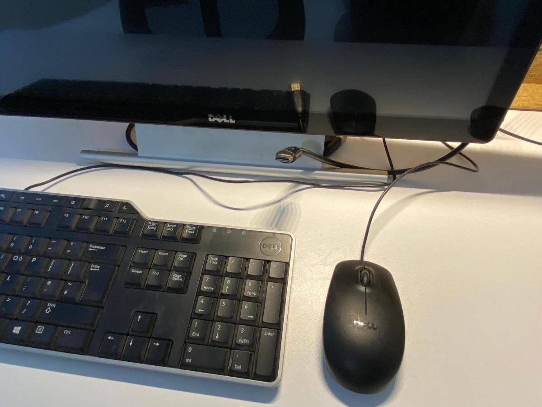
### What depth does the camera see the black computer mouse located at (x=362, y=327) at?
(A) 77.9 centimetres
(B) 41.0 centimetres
(B) 41.0 centimetres

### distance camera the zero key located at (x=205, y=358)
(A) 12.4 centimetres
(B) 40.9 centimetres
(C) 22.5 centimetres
(B) 40.9 centimetres

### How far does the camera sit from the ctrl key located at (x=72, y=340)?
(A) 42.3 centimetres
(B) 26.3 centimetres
(A) 42.3 centimetres

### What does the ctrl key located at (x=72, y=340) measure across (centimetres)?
2.8 centimetres

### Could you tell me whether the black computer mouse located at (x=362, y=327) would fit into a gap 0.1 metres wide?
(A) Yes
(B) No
(A) Yes

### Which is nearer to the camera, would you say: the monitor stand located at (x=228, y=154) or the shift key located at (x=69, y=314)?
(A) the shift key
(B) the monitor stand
(A) the shift key

